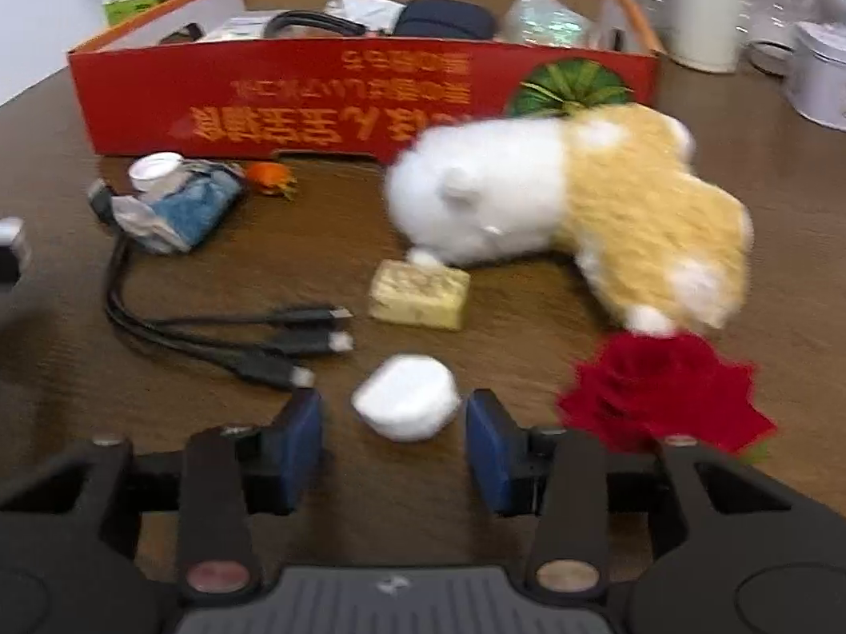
distance from the yellow plush toy at column 604, row 187 to the small yellow block at column 418, row 296 is roughly 74 mm
The longest side of the small yellow block at column 418, row 296 is approximately 34 mm.
Of the small yellow block at column 418, row 296 and the red cardboard box at column 249, row 101, the camera is farther from the red cardboard box.
The camera sees the yellow plush toy at column 604, row 187 at a depth of 191 mm.
